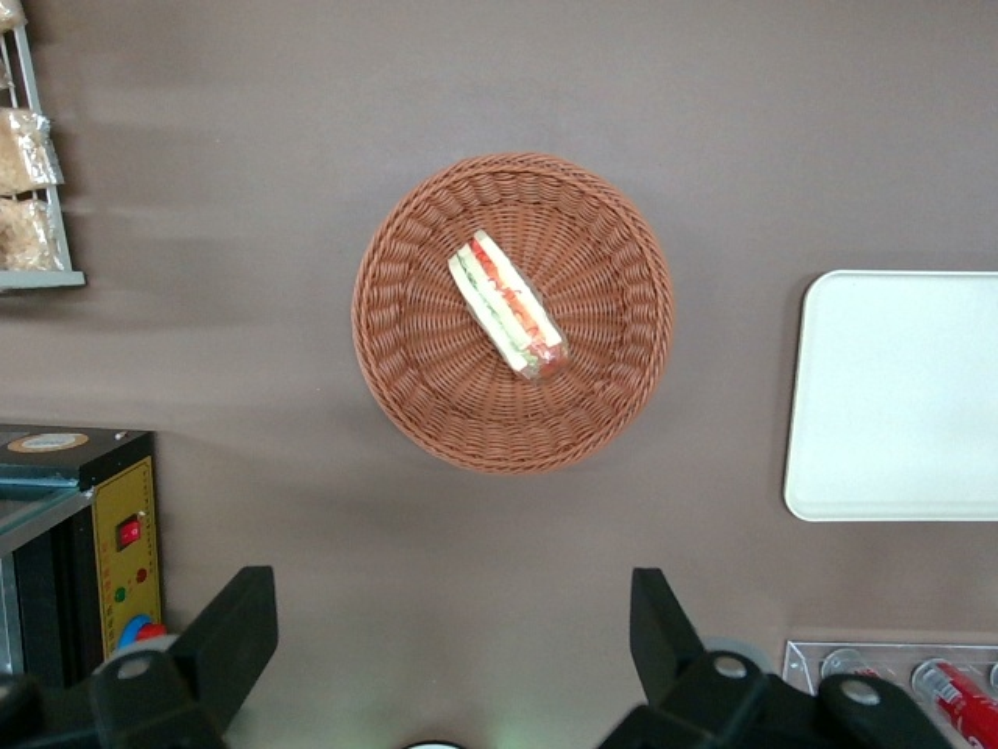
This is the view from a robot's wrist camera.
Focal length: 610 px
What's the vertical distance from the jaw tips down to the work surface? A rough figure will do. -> Approximately 460 mm.
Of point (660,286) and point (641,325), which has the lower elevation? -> Point (641,325).
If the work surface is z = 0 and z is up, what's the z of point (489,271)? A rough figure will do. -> Approximately 73 mm.
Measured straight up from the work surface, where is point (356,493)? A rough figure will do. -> Approximately 0 mm.
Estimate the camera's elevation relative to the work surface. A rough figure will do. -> Approximately 611 mm.
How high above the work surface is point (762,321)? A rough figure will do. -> Approximately 0 mm.
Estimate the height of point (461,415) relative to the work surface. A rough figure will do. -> Approximately 16 mm.
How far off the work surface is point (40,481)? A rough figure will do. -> Approximately 119 mm.
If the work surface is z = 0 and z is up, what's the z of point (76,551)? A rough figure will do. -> Approximately 135 mm.
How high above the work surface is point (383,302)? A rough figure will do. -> Approximately 34 mm.
